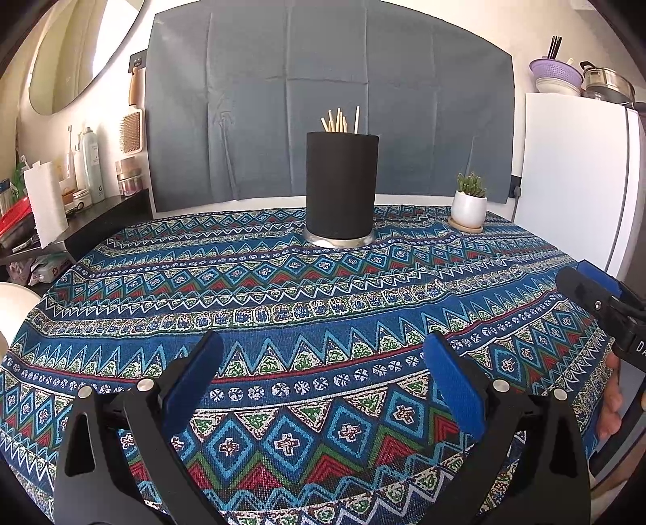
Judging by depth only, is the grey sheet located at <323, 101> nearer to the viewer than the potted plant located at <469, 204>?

No.

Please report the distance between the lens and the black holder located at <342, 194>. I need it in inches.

13.1 in.

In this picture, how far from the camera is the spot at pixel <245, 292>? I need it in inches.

10.1 in.

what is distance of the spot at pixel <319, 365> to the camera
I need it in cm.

17.5 cm.

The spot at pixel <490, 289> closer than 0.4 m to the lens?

Yes.

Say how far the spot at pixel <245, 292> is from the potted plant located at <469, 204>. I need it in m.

0.440 m.

